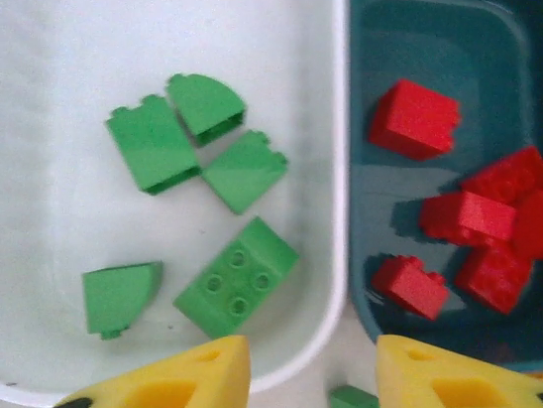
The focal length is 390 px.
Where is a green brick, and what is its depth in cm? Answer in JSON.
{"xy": [243, 173], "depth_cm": 21.5}
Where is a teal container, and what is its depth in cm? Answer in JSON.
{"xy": [527, 46], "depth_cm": 27.1}
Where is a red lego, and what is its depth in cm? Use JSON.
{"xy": [415, 120], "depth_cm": 22.0}
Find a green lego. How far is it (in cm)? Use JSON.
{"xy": [257, 261], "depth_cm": 19.1}
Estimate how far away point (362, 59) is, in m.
0.25
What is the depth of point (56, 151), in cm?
20.9
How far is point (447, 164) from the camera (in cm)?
25.8
